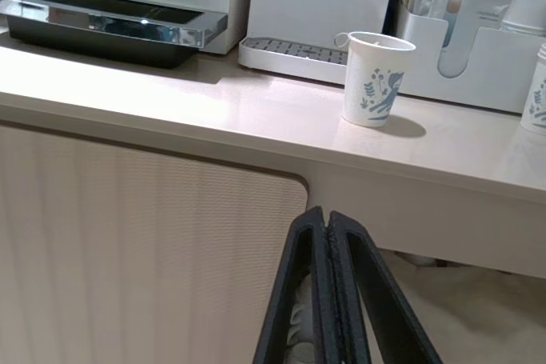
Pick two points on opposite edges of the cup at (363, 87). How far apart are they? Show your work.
Physical span: about 10.6 cm
Endpoints: (355, 123), (377, 34)
Span in pixels = sqrt((377 - 355)^2 + (123 - 34)^2) = 92 px
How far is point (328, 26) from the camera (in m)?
0.75
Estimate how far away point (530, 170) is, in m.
0.56
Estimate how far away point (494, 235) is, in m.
0.56
